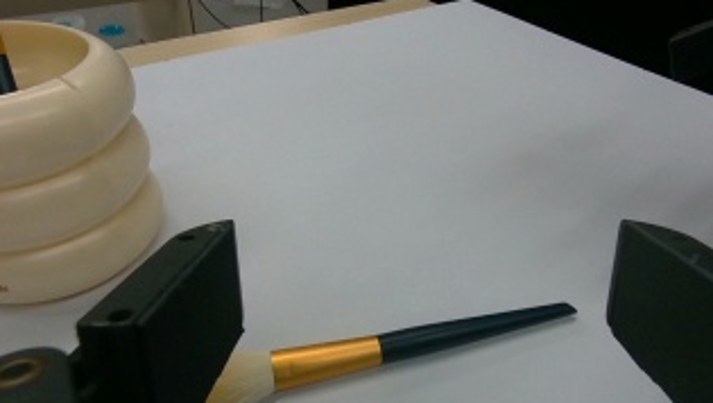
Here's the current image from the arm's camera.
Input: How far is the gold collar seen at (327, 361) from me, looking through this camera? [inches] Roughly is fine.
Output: 8 in
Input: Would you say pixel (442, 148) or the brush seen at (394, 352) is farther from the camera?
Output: pixel (442, 148)
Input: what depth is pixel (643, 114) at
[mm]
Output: 422 mm
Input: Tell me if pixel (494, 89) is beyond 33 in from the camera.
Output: no
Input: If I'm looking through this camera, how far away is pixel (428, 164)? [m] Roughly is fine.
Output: 0.34 m
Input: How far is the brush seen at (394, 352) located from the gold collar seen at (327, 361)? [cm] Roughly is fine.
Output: 3 cm
